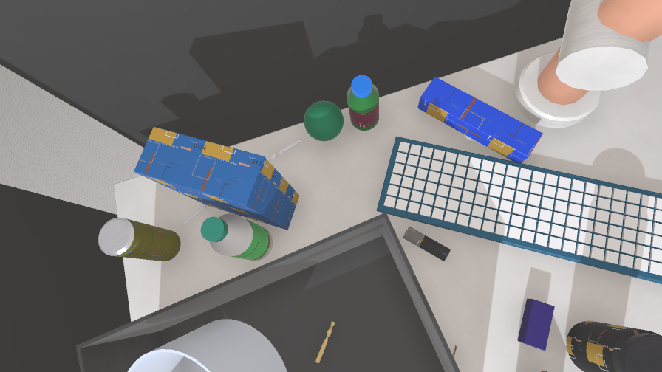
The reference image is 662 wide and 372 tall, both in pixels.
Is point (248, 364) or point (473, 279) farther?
point (473, 279)

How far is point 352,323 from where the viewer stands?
56.8 cm

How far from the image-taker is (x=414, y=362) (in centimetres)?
54.4

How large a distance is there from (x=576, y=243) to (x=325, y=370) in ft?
1.361

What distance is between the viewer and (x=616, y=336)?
0.430 meters

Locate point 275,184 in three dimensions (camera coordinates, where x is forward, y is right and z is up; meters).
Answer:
(0.501, -0.075, 0.002)

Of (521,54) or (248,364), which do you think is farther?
(521,54)

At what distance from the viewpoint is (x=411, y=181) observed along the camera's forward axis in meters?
0.598

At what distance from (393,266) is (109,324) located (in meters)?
0.568

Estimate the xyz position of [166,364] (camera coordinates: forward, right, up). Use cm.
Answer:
(46.6, -20.5, -22.3)

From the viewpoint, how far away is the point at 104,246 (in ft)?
1.673

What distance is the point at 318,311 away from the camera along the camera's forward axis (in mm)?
579

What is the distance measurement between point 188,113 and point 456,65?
0.632m

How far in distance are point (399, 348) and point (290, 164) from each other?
1.116 feet

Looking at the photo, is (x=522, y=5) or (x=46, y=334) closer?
(x=46, y=334)

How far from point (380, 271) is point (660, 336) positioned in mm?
332

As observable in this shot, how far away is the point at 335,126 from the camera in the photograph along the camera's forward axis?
0.603 meters

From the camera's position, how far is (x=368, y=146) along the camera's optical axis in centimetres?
64.0

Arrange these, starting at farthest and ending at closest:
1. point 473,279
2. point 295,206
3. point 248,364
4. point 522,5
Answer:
1. point 522,5
2. point 295,206
3. point 473,279
4. point 248,364

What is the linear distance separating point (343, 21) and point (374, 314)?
0.492 m

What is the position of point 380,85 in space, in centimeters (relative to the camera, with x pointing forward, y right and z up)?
(89.6, 11.8, 24.2)

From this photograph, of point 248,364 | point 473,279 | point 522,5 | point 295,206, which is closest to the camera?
point 248,364

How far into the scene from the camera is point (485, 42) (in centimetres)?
85.0
